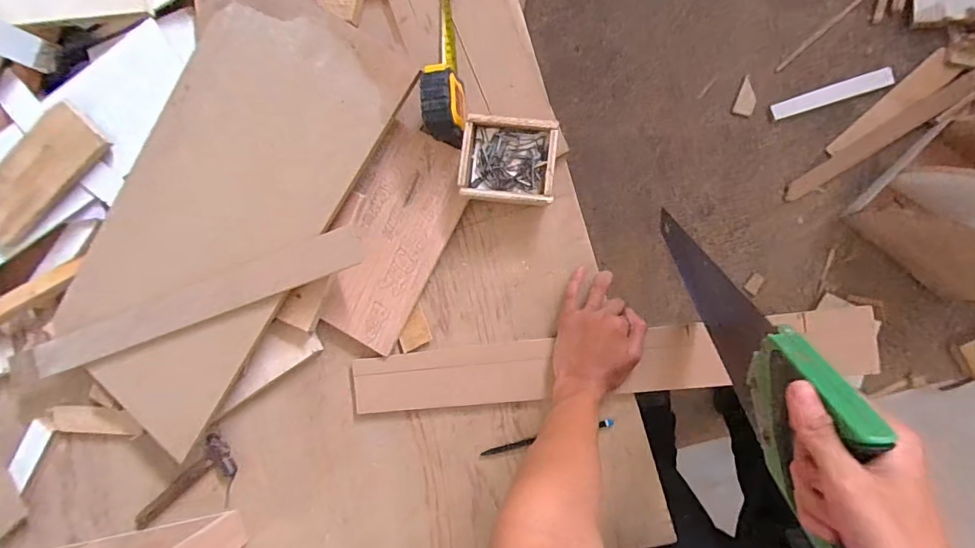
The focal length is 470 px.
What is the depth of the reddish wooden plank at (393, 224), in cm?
61.0
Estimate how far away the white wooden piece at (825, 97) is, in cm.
119.0
